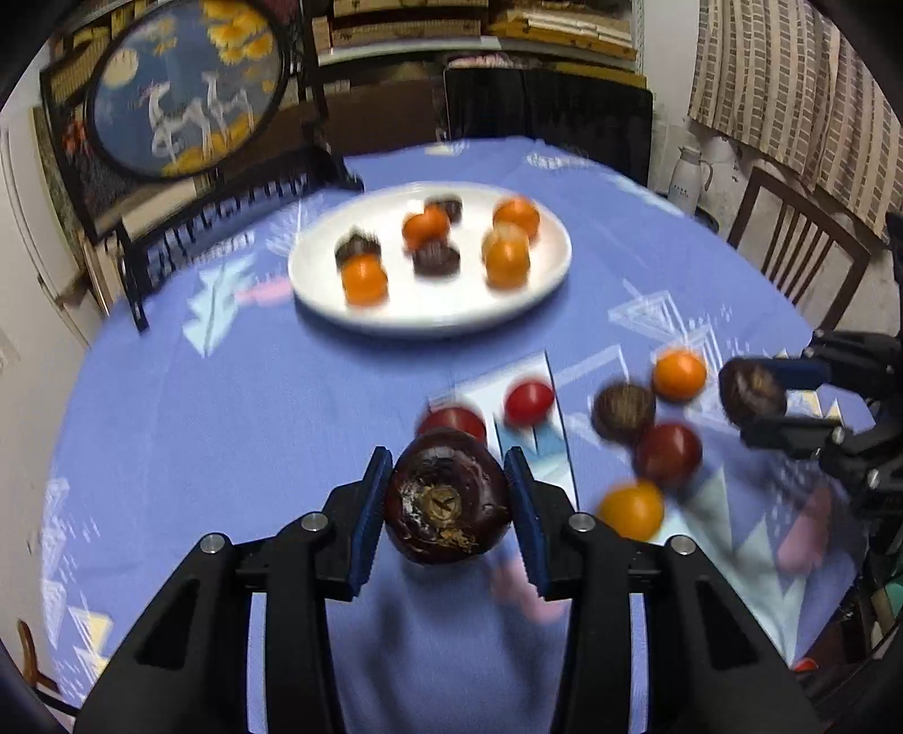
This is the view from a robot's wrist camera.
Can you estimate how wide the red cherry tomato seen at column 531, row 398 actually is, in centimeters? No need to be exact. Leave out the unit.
3
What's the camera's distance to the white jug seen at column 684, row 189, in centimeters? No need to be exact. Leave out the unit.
102
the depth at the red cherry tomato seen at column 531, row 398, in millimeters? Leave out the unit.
190
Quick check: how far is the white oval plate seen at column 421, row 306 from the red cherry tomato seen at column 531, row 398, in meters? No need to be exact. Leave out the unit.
0.12
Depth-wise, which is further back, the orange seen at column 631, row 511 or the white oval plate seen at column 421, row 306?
white oval plate
